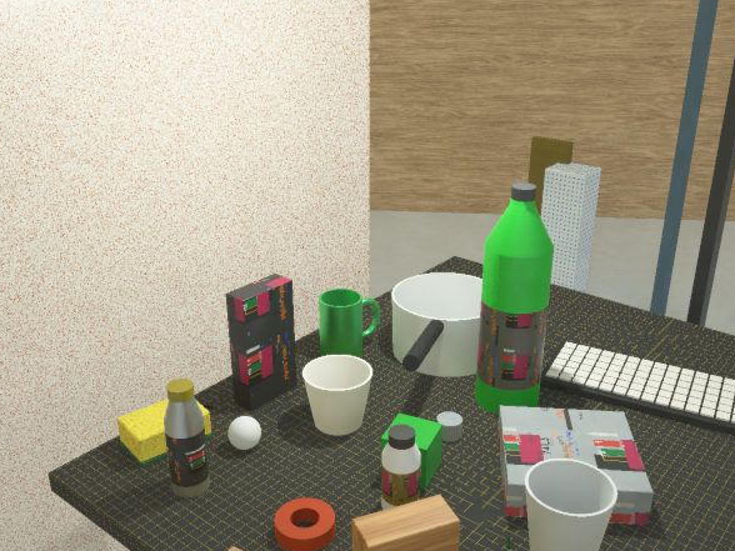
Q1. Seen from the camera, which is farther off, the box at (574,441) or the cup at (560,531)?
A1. Probably the box.

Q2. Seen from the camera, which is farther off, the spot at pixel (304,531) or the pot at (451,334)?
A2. Probably the pot at (451,334).

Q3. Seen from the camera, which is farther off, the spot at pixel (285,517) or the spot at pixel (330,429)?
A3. Probably the spot at pixel (330,429).

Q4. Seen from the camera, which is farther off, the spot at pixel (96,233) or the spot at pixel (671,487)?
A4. Probably the spot at pixel (96,233).

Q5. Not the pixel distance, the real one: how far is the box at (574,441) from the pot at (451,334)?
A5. ~256 mm

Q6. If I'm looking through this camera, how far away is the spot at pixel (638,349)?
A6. Depth: 1243 mm.

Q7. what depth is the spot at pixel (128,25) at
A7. Roughly 1149 mm.

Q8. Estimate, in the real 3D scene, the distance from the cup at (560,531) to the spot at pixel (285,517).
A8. approx 292 mm

